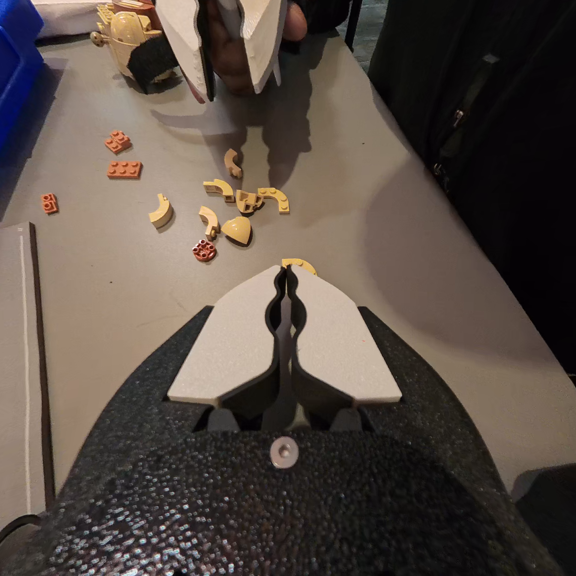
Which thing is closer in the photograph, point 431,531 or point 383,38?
point 431,531

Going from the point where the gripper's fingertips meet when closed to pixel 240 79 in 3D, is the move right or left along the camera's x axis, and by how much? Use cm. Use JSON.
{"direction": "left", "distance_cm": 4.2}

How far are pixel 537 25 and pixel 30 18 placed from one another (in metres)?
0.386

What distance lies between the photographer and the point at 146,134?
220mm

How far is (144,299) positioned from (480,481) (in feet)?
0.585

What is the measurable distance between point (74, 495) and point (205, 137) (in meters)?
0.252

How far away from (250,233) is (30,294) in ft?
0.483

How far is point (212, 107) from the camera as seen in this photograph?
0.780ft

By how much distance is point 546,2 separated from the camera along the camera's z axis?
0.395ft

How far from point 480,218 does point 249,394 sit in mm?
212

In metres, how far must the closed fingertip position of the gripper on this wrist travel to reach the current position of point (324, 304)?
0.052

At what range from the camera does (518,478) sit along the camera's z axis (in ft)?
0.435

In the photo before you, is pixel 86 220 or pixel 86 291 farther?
pixel 86 220

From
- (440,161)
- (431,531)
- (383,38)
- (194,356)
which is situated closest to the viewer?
(431,531)

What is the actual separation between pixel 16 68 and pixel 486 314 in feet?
1.365

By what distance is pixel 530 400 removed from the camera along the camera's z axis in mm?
148

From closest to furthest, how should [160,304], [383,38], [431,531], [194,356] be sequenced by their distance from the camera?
[431,531], [194,356], [160,304], [383,38]

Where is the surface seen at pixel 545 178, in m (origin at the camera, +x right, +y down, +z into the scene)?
(0.150, -0.064, 0.141)

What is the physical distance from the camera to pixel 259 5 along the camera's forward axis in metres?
0.128

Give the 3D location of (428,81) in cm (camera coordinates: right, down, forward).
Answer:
(11.3, -16.5, 19.4)

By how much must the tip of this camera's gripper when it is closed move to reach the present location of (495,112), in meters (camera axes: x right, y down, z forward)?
(0.131, -0.099, 0.009)

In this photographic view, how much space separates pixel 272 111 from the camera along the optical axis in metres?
0.240

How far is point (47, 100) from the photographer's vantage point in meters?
0.230

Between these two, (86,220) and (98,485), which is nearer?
(98,485)

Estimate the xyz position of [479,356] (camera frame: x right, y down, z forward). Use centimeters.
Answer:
(12.4, 4.4, 15.7)

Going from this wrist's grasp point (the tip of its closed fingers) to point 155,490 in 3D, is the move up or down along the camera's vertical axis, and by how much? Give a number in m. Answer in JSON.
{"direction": "down", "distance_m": 0.048}

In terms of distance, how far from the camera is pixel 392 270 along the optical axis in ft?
0.587
